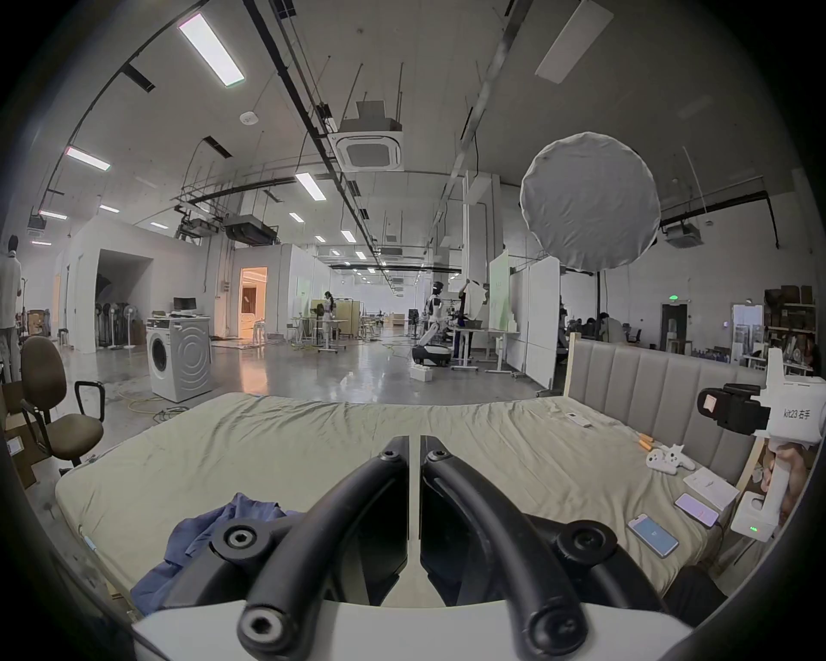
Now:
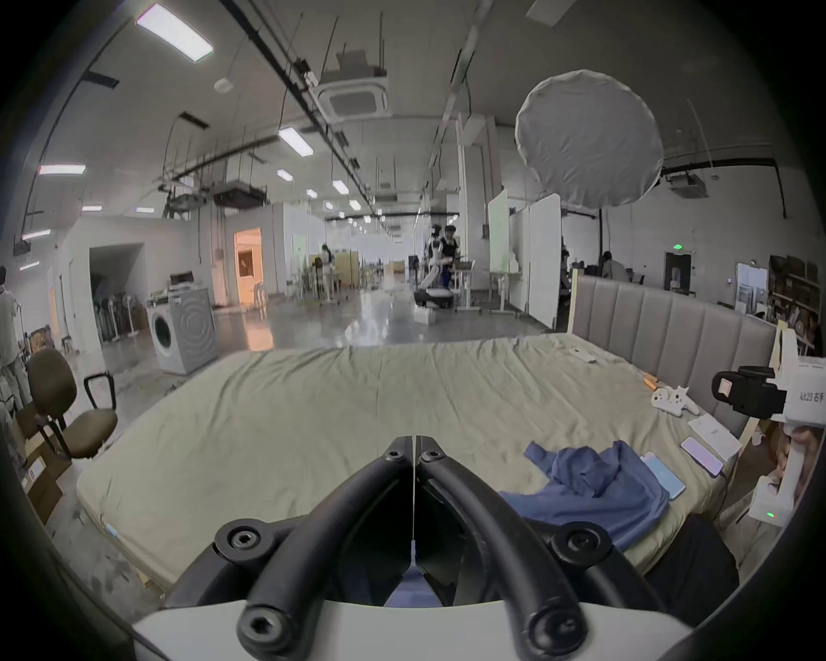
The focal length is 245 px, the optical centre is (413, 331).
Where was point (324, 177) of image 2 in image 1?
[334, 224]
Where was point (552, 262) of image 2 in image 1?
[550, 322]
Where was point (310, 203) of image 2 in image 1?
[318, 249]
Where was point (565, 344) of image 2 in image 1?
[560, 408]
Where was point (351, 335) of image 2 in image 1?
[346, 386]
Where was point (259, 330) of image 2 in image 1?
[255, 370]
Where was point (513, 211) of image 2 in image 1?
[513, 270]
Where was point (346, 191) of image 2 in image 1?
[353, 240]
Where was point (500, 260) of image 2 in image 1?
[499, 319]
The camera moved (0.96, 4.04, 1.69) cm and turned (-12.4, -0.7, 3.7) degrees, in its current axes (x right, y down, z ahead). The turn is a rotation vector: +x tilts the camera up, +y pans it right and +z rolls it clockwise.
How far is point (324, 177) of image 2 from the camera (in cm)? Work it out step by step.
In image 1: (334, 224)
Lens distortion: too large to triangulate
Estimated depth ≈ 627.3 cm
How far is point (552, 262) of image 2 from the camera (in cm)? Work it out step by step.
In image 1: (550, 322)
Lens distortion: too large to triangulate
Estimated depth ≈ 266.0 cm
